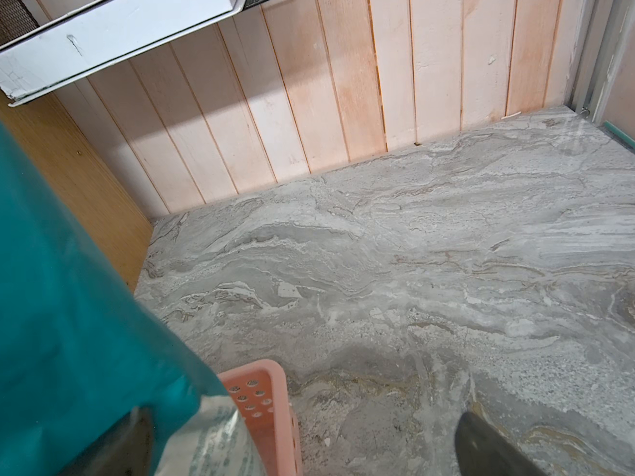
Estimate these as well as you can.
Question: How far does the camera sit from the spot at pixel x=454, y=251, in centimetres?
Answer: 37

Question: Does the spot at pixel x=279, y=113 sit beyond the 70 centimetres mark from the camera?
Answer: no

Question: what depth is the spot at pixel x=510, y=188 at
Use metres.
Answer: 0.41

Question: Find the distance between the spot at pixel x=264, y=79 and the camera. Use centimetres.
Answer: 46

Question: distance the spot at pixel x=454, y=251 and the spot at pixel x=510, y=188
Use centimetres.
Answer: 12

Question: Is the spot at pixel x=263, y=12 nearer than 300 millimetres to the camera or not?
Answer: no

